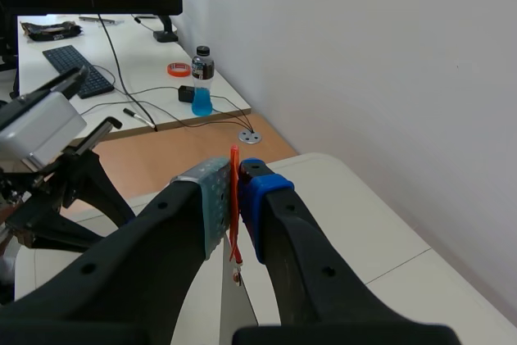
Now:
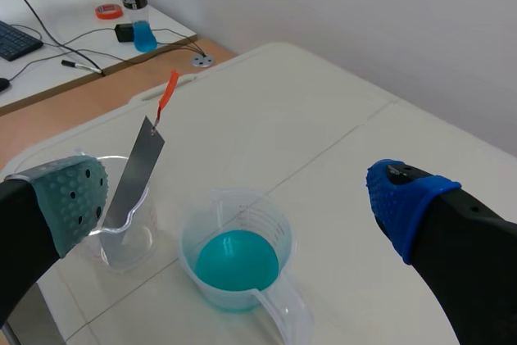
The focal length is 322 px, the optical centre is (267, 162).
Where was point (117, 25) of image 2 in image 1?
[181, 86]
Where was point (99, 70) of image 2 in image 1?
[153, 124]
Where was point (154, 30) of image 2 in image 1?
[213, 97]
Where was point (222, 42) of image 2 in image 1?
[272, 122]
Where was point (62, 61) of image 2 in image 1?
[124, 109]
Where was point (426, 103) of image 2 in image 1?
[463, 250]
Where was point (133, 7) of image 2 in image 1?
[200, 77]
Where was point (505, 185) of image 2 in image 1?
out of view
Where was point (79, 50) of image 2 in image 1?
[142, 102]
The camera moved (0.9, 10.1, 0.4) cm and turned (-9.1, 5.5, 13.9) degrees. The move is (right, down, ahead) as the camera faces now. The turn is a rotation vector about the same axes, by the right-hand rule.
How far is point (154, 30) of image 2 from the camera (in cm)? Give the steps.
In image 1: (213, 97)
Lens distortion: small
Corrected for the turn = (213, 97) rotated by (9.1, -5.5, -13.9) degrees = (156, 60)
Shift in y = 60 − 30 = 30 px
Pixels from centre = 60 − 162 = -102 px
Depth = (focal length × move down − pixels from centre × move ahead) / shift = (322 × 10.1 − (-102) × 0.4) / 30 = (3252.2 − (-40.8)) / 30 = 3293 / 30 = 109.8 cm
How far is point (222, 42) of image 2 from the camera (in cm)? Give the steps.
In image 1: (272, 122)
Lens distortion: small
Corrected for the turn = (272, 122) rotated by (9.1, -5.5, -13.9) degrees = (224, 73)
Shift in y = 73 − 42 = 31 px
Pixels from centre = 73 − 162 = -89 px
Depth = (focal length × move down − pixels from centre × move ahead) / shift = (322 × 10.1 − (-89) × 0.4) / 31 = (3252.2 − (-35.6)) / 31 = 3287.8 / 31 = 106.1 cm
